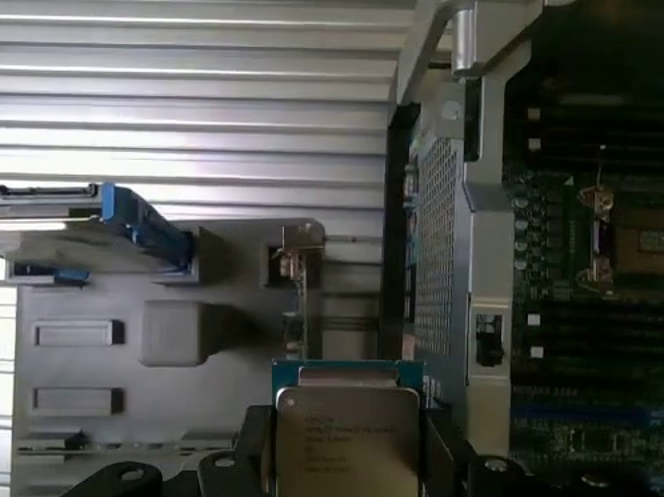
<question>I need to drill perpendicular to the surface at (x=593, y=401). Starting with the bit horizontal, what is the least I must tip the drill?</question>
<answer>88 degrees</answer>
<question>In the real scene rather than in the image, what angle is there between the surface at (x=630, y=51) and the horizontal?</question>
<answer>84 degrees</answer>
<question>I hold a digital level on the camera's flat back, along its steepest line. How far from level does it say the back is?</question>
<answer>8 degrees</answer>
